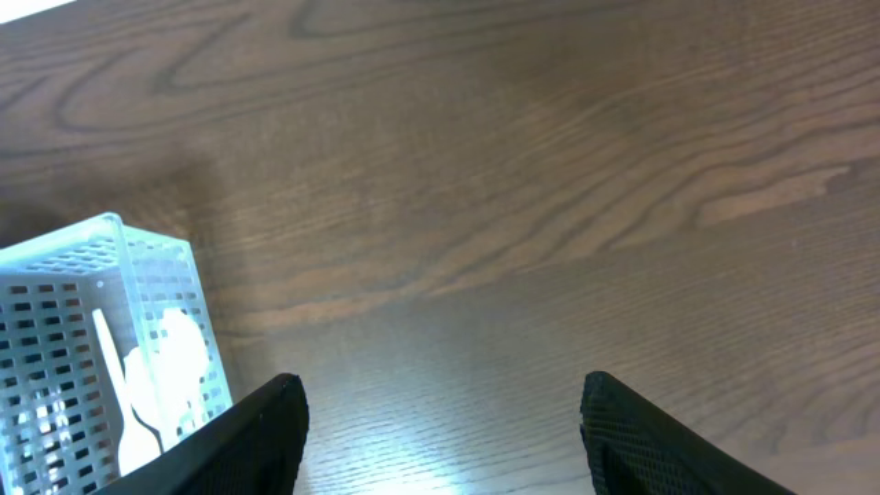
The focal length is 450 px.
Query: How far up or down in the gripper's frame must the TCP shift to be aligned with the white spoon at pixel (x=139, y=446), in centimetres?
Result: 23.6 cm down
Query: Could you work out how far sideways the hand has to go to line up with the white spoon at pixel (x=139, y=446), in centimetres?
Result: 25.0 cm to the left
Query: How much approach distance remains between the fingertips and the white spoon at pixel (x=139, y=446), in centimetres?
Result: About 19.4 cm
